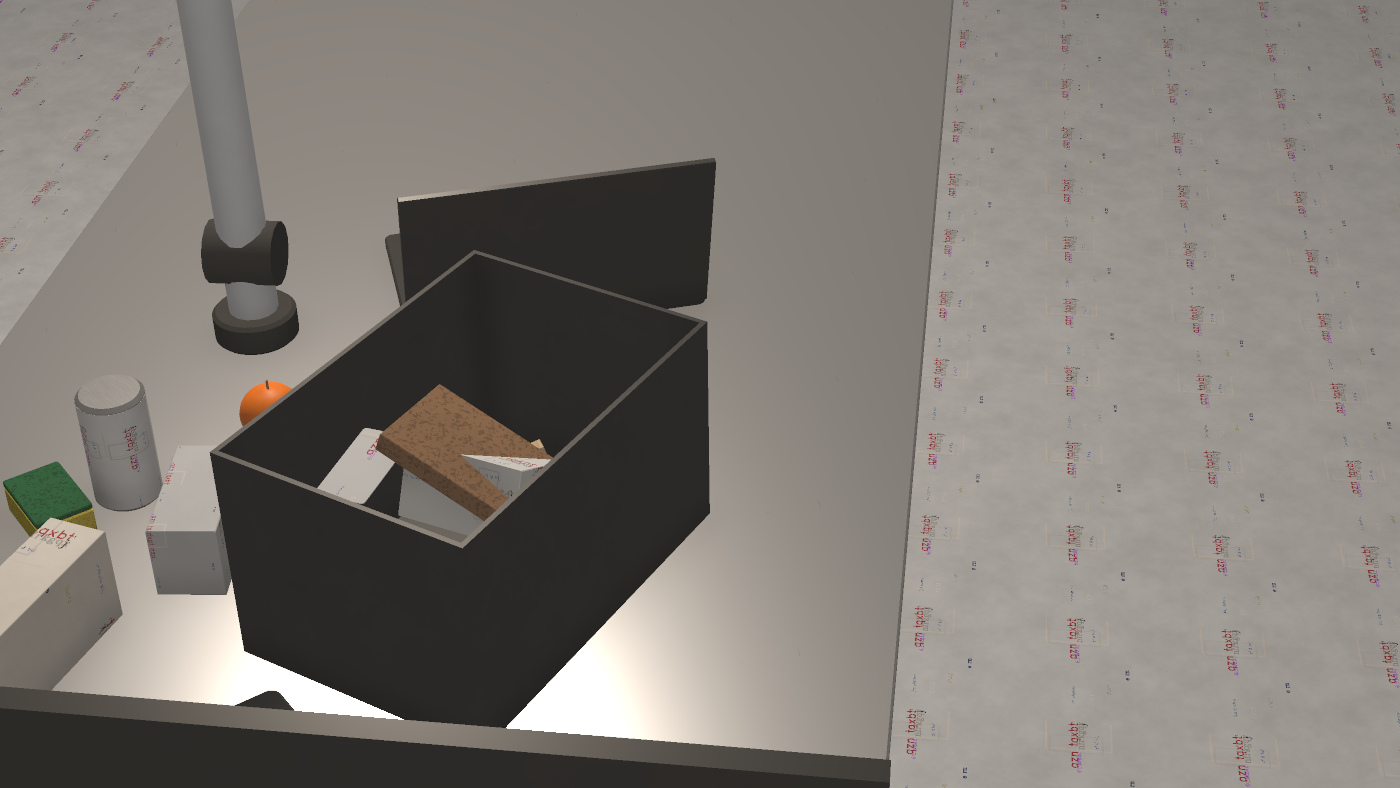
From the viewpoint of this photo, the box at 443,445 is 6.2 ft away.
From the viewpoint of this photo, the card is 6.2 ft away.
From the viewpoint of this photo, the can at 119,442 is 6.8 ft away.
